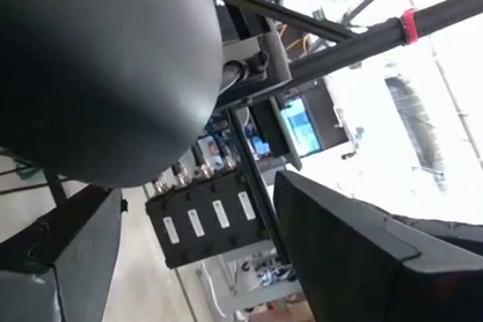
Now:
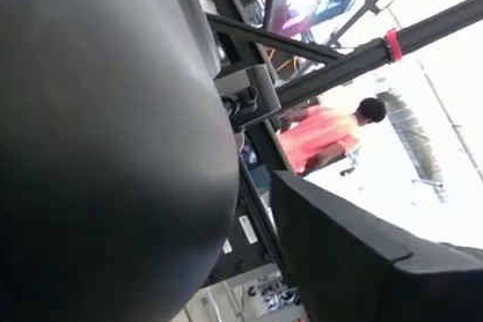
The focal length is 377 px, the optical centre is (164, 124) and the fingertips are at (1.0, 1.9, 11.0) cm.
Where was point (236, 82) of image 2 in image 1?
[246, 49]
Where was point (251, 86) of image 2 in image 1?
[262, 51]
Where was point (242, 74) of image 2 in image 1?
[252, 41]
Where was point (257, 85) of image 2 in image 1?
[268, 50]
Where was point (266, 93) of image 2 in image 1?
[277, 60]
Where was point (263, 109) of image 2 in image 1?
[273, 80]
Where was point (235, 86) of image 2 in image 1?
[245, 52]
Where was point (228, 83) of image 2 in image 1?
[238, 50]
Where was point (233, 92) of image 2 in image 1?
[242, 57]
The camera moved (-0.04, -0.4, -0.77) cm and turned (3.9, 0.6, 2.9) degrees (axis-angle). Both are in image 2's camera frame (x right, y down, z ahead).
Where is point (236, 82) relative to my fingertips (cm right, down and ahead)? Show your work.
Match in image 1: (246, 49)
Lens distortion: small
With the camera's turn undone = (246, 49) rotated by (-3.9, -0.6, -2.9) degrees = (238, 72)
Shift in y = 72 - 82 = -10 px
Pixels from centre = 72 - 124 = -52 px
Depth = (focal length * move down - pixels from centre * move ahead) / shift = (377 * (-0.4) - (-52) * (-0.77)) / (-10) = (-150.8 - 40.04) / (-10) = -190.84 / (-10) = 19.1 cm
Right of the camera = (x - centre x) * depth / focal length = (236 - 164) * 19.1 / 377 = 3.6 cm
Down from the camera = (y - centre y) * depth / focal length = (82 - 124) * 19.1 / 377 = -2.1 cm
From the fingertips = (right, down, depth) - fingertips = (3.6, -2.1, 19.1) - (1.0, 1.9, 11.0) = (2.6, -4.0, 8.1) cm
If I closed now, would that point be between the fingertips? no
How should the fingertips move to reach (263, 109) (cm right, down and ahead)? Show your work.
Match in image 1: (273, 80)
Lens distortion: small
With the camera's turn undone = (273, 80) rotated by (-3.9, -0.6, -2.9) degrees = (266, 101)
Shift in y = 101 - 109 = -8 px, too small to triangulate
Depth by eye ~ 19.0 cm
Right of the camera = (x - centre x) * depth / focal length = (263 - 164) * 19.0 / 377 = 5.0 cm
Down from the camera = (y - centre y) * depth / focal length = (109 - 124) * 19.0 / 377 = -0.8 cm
From the fingertips = (right, down, depth) - fingertips = (5.0, -0.8, 19.0) - (1.0, 1.9, 11.0) = (4.0, -2.7, 8.0) cm
If I closed now, would that point be between the fingertips? no
